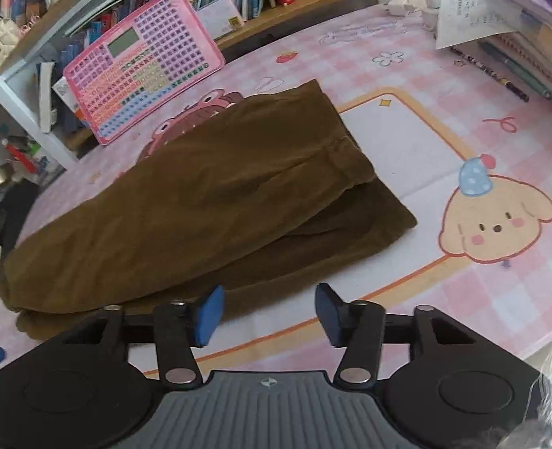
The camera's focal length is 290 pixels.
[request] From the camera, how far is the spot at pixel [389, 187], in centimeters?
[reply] 21.7 centimeters.
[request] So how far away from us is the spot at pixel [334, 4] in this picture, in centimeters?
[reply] 51.7 centimeters.
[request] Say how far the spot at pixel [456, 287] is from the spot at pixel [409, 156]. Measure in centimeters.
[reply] 11.7 centimeters.
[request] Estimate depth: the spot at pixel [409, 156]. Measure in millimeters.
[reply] 225 millimeters.
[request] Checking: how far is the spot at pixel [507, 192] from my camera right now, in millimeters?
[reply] 170 millimeters.
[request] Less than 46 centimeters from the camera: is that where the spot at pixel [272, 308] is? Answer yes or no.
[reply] Yes.
